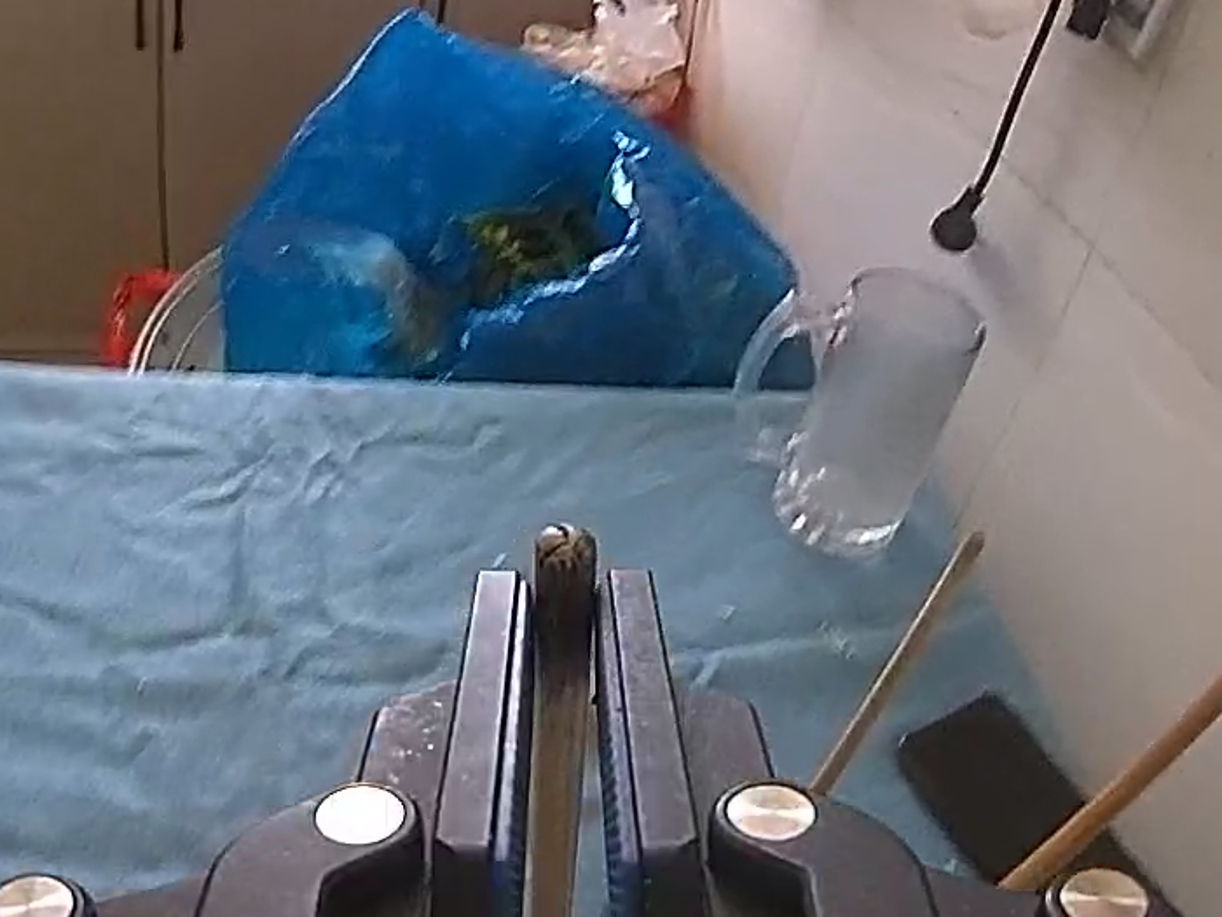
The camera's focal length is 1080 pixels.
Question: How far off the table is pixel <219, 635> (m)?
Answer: 0.000

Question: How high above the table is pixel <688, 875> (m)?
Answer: 0.347

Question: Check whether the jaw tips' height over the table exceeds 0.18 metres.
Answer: yes

